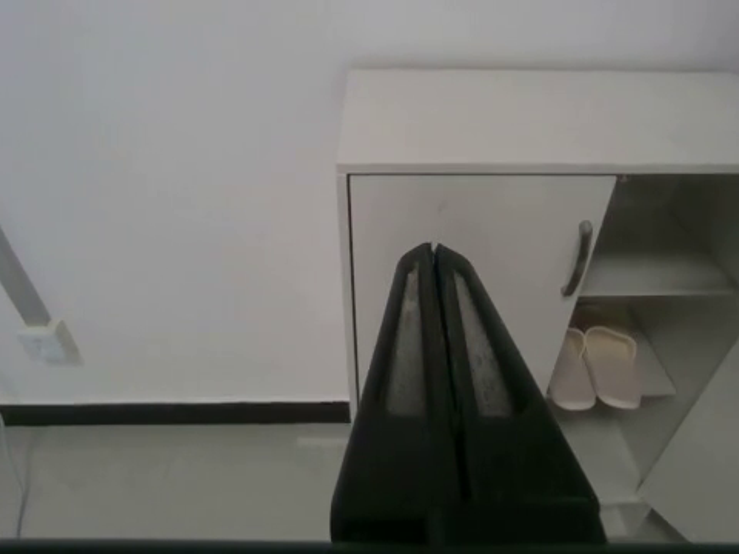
the spot at (x=516, y=186) z-depth: 41 centimeters
distance from camera to the spot at (x=334, y=290): 83 centimeters
viewer distance to the spot at (x=254, y=483): 95 centimeters
camera depth of the spot at (x=693, y=517): 71 centimeters
line length the spot at (x=285, y=194) to the spot at (x=254, y=483): 57 centimeters
estimated depth of the spot at (x=128, y=194): 72 centimeters
